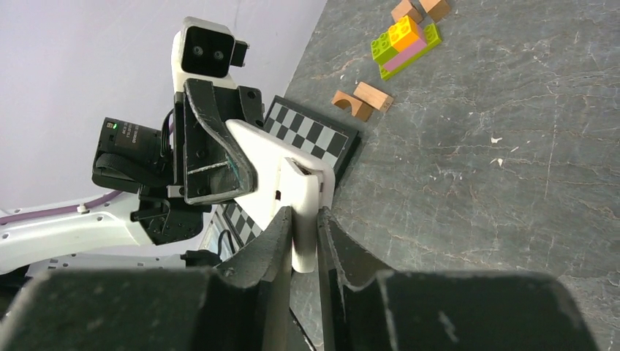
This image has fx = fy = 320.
Question: What's the spatial distance between the spot at (588, 68) and the spot at (520, 206), in millimeters? Answer in JSON.
Answer: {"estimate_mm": 137}

Question: Could you estimate how far the spot at (177, 101) is from the camera, in millimeters? Answer in JSON.
Answer: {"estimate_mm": 259}

Question: Measure how far the spot at (177, 101) and the spot at (242, 93) are from each other. In millimeters, please. Answer in JSON.
Answer: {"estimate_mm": 53}

Question: Camera distance of the spot at (588, 68), in millimeters? Answer in JSON.
Answer: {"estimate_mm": 284}

Question: Could you estimate how much farther the spot at (305, 112) is from the camera than the spot at (314, 276), in millimeters? Answer in JSON.
Answer: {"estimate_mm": 112}

Question: need distance the spot at (186, 192) to the spot at (314, 276)
In millimeters, please. Answer in JSON.
Answer: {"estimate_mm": 303}

